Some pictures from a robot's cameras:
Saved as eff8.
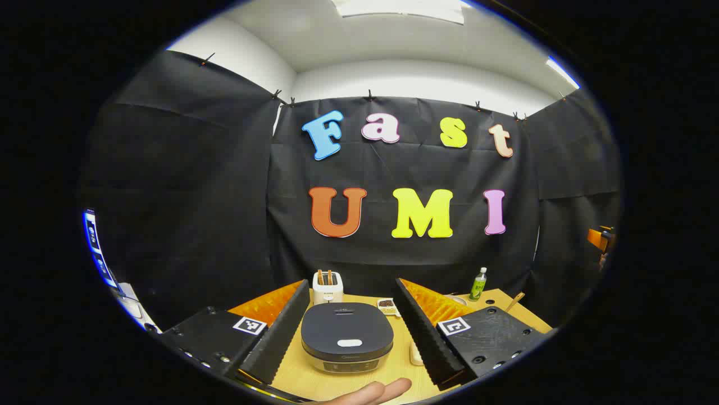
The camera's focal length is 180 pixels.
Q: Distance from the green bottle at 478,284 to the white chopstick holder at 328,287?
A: around 69.9 centimeters
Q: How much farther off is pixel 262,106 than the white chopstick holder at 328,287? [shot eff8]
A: around 26.8 centimeters
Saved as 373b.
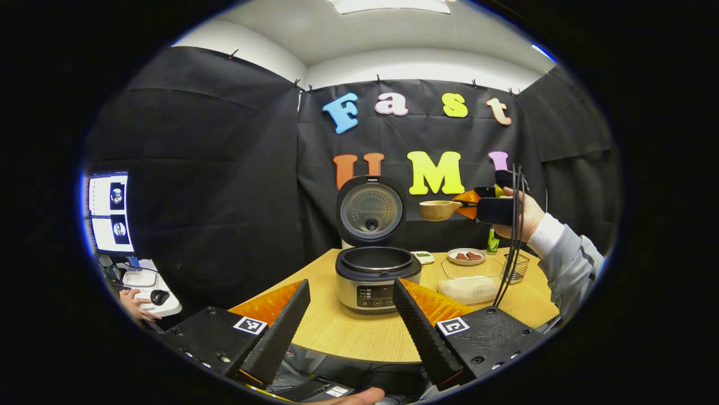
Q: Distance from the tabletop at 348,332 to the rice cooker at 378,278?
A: around 17.1 centimeters
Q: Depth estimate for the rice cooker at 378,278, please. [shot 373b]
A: around 36.1 centimeters
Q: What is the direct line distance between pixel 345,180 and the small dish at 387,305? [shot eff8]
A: around 78.3 centimeters
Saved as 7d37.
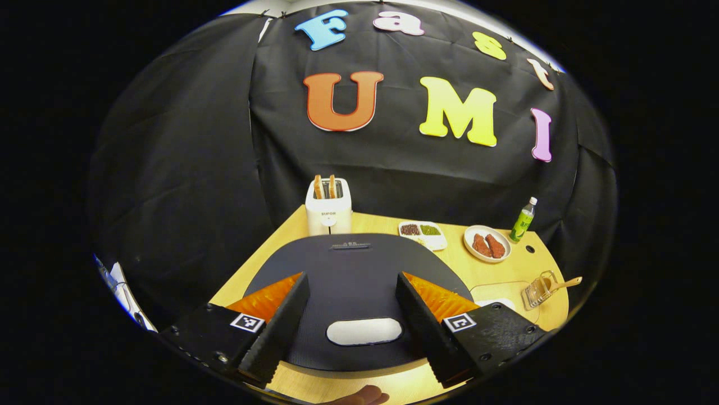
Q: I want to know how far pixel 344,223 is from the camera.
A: around 42.5 centimeters
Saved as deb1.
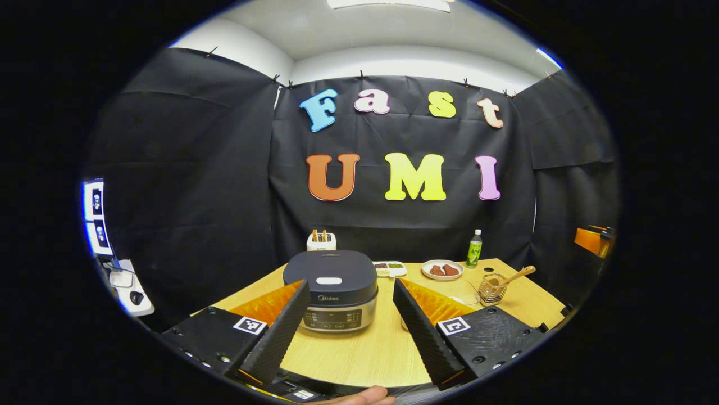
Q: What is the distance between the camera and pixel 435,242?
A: around 84.8 centimeters
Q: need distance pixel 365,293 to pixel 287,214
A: around 79.6 centimeters
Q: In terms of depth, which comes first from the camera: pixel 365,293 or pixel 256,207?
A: pixel 365,293
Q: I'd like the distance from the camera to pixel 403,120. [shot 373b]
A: around 106.0 centimeters
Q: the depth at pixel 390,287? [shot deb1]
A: around 55.0 centimeters
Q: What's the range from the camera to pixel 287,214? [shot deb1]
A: around 96.0 centimeters
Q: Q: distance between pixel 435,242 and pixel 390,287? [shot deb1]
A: around 42.7 centimeters
